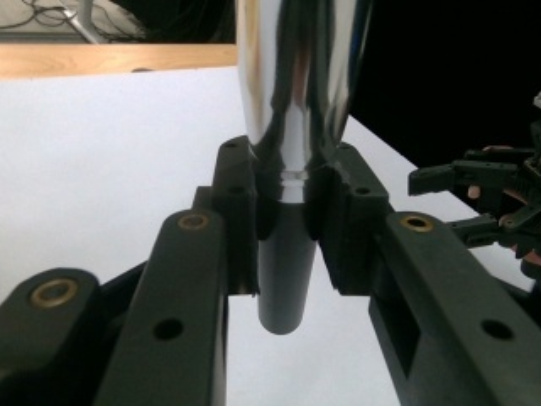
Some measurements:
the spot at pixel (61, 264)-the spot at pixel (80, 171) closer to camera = The spot at pixel (61, 264).
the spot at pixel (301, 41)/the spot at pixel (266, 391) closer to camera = The spot at pixel (301, 41).
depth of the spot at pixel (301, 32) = 0.065 meters.
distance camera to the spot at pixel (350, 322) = 0.283 meters.
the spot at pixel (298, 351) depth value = 0.247 meters.
